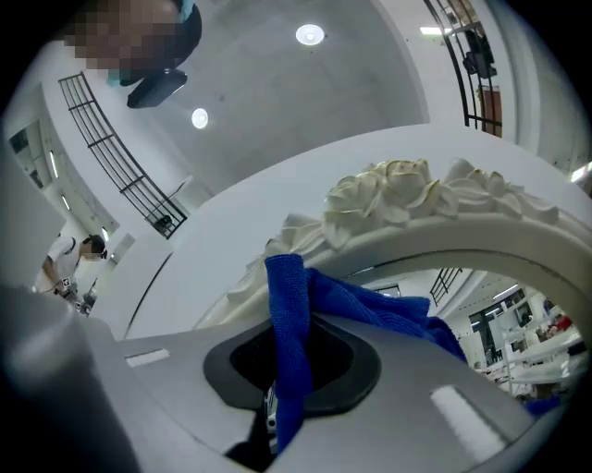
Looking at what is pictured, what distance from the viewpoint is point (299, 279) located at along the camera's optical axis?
3.50 inches

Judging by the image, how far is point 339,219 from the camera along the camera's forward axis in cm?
10.9

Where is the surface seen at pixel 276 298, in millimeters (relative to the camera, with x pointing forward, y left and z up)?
(86, 13, -38)

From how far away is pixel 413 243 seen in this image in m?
0.087

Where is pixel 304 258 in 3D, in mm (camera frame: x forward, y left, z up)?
(110, -7, -15)

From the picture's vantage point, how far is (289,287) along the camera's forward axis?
0.086 metres

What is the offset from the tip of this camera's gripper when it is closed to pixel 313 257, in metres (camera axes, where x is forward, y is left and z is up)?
(0.003, -0.021, 0.039)

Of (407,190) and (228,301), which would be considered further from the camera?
(228,301)

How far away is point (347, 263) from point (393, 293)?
0.157 ft

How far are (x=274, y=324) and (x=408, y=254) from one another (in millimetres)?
112

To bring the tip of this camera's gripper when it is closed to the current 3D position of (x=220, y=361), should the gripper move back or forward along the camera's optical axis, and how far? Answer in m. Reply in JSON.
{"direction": "back", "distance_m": 0.067}

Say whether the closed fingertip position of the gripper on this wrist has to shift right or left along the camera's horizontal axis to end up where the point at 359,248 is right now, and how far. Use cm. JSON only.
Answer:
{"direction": "right", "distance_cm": 5.5}

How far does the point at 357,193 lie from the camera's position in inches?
4.13

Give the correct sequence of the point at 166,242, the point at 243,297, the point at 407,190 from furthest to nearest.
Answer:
the point at 166,242 → the point at 243,297 → the point at 407,190

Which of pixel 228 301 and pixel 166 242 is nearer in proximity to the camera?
pixel 228 301

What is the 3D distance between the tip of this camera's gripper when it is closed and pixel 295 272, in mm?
36

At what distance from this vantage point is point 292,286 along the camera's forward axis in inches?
3.41

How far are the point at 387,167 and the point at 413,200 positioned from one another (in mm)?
36

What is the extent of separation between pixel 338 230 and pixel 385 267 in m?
0.053

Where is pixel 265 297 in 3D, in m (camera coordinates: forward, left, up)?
(0.111, 0.025, -0.049)

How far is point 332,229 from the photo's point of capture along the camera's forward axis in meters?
0.109

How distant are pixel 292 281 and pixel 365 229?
66 mm

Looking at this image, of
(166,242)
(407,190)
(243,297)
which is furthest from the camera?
(166,242)

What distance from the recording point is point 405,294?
0.092 m

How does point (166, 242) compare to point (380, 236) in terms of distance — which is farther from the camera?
point (166, 242)

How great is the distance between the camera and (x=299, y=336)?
0.252 feet

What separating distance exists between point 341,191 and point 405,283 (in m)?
0.095
